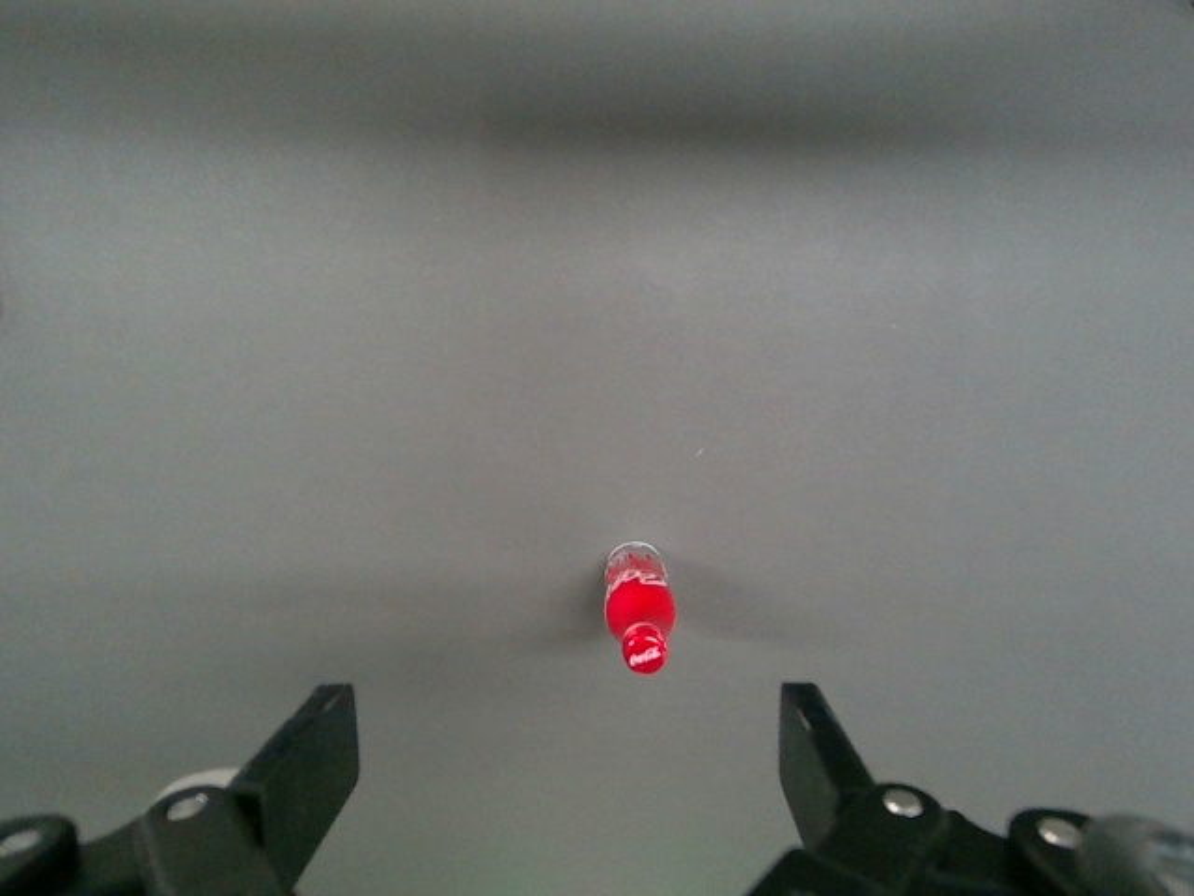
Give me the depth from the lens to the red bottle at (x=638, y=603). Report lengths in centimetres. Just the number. 54.7
